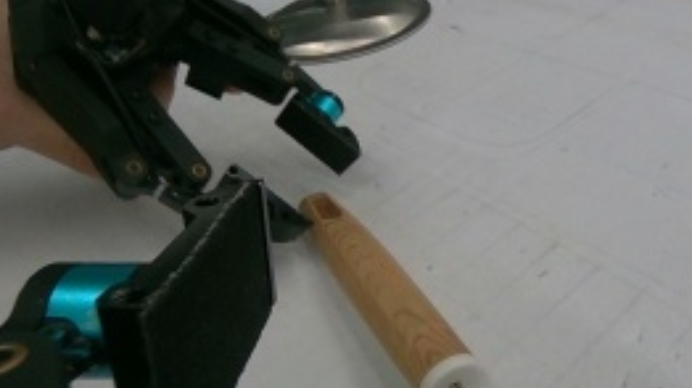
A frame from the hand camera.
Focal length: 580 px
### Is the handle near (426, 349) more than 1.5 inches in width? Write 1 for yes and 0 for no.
0

